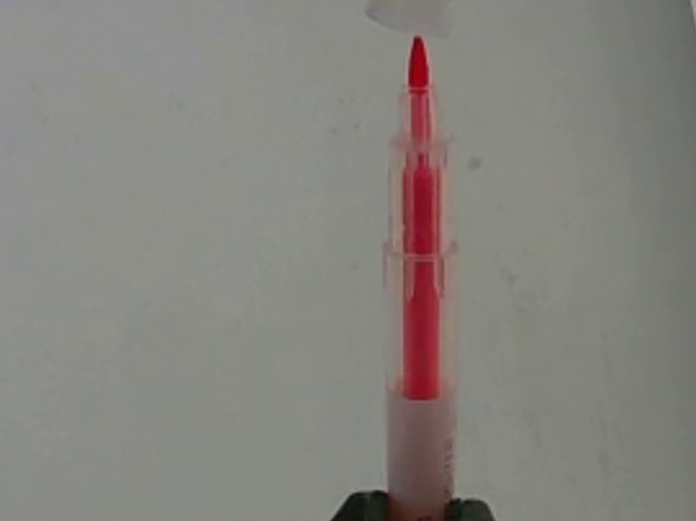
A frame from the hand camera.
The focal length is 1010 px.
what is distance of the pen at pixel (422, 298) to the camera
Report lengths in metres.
0.130m

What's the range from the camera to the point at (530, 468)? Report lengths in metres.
0.610m

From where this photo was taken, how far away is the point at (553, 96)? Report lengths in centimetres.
65.7cm

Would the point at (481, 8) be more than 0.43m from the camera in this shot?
Yep

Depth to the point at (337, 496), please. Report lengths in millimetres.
612mm

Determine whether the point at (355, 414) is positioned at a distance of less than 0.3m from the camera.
Nope

